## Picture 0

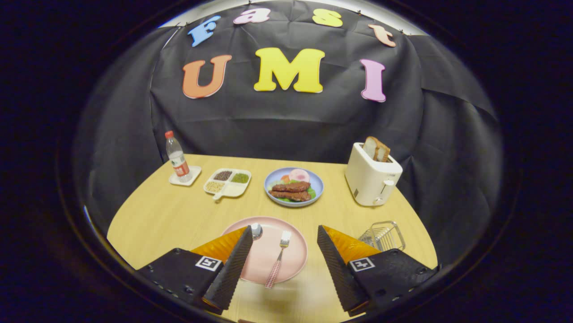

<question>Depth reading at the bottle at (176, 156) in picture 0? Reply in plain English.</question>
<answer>The depth of the bottle at (176, 156) in picture 0 is 39.6cm.</answer>
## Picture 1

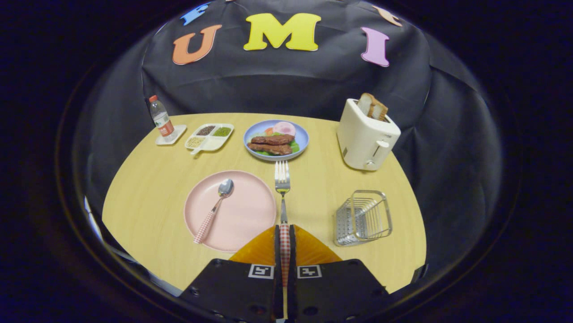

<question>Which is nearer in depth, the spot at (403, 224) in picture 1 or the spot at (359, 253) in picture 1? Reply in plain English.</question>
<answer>Depth-wise, of the spot at (403, 224) in picture 1 and the spot at (359, 253) in picture 1, the nearer is the spot at (359, 253) in picture 1.</answer>
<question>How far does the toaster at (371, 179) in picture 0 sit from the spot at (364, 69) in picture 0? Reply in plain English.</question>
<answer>The toaster at (371, 179) in picture 0 lies at a distance from the spot at (364, 69) in picture 0 of about 69.3cm.</answer>
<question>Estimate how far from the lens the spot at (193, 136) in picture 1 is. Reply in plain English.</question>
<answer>Along the camera's viewing axis, the spot at (193, 136) in picture 1 is 42.9cm out.</answer>
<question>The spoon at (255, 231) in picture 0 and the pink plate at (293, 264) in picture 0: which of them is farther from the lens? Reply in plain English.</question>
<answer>In terms of distance to the camera, between the spoon at (255, 231) in picture 0 and the pink plate at (293, 264) in picture 0 the larger belongs to the spoon.</answer>
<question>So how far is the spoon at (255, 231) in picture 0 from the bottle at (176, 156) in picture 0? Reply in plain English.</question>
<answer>Straight-line distance, the spoon at (255, 231) in picture 0 to the bottle at (176, 156) in picture 0: 39.8cm.</answer>
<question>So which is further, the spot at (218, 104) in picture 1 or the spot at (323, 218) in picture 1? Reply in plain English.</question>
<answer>Of the spot at (218, 104) in picture 1 and the spot at (323, 218) in picture 1, the one with the larger depth is the spot at (218, 104) in picture 1.</answer>
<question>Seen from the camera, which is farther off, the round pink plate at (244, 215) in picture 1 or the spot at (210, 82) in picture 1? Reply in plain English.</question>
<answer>When the round pink plate at (244, 215) in picture 1 and the spot at (210, 82) in picture 1 are compared by camera distance, the farther is the spot at (210, 82) in picture 1.</answer>
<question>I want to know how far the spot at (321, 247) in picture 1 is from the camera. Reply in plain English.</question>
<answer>The image puts the spot at (321, 247) in picture 1 at a depth of 8.9cm.</answer>
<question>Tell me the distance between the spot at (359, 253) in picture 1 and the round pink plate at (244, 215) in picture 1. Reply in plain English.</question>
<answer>The segment joining the spot at (359, 253) in picture 1 and the round pink plate at (244, 215) in picture 1 has a length of 27.2cm.</answer>
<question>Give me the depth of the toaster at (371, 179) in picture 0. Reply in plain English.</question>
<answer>The depth of the toaster at (371, 179) in picture 0 is 37.8cm.</answer>
